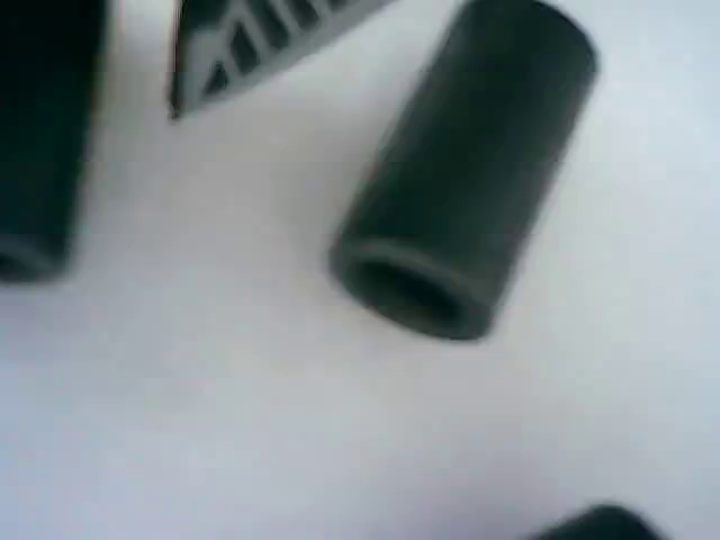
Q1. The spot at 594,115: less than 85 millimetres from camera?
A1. no

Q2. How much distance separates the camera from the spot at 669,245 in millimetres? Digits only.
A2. 134

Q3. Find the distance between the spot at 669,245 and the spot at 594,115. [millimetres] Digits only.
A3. 40

